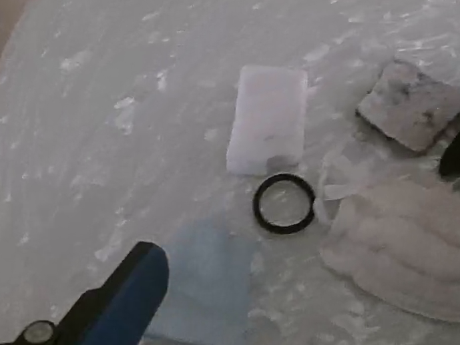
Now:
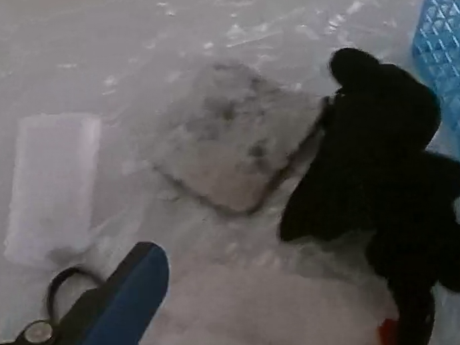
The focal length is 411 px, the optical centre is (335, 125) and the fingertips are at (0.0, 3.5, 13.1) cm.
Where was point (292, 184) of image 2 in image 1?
[445, 143]
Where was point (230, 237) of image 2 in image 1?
[406, 168]
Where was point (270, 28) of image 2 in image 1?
[423, 44]
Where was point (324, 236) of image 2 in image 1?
out of view
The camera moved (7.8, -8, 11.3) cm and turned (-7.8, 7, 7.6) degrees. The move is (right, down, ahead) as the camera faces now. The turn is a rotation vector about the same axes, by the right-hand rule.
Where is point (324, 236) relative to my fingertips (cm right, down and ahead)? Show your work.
In image 1: out of view, so can't triangulate
Estimated depth ≈ 22.1 cm
Right of the camera ≈ -0.7 cm
Down from the camera ≈ 6.1 cm
Offset = (right, down, depth) - fingertips = (-0.7, 6.1, 22.1) - (0.0, 3.5, 13.1) = (-0.7, 2.6, 9.0) cm
Between the fingers? no
